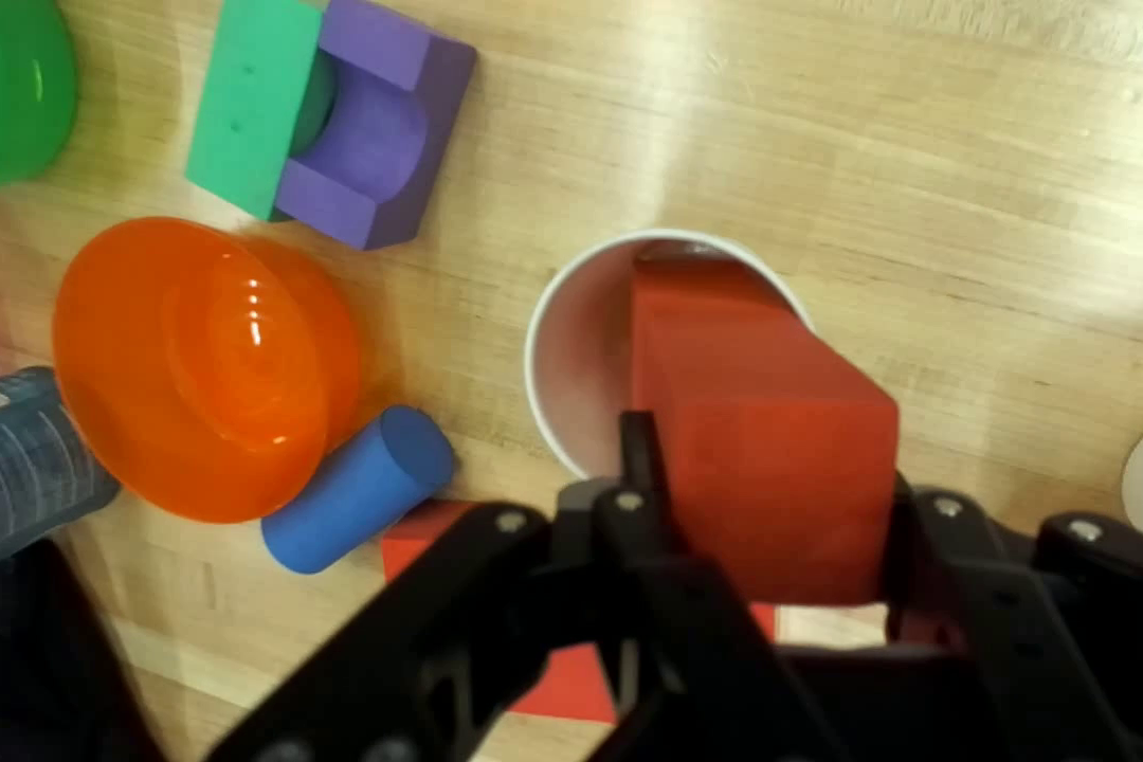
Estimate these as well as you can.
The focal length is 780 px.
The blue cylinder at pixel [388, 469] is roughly 3.6 cm across.
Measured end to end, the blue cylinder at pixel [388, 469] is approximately 8.3 cm.
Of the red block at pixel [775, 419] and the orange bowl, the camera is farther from the orange bowl.
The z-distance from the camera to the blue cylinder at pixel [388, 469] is 29.3 cm.
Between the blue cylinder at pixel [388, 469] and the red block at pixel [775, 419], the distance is 19.9 cm.
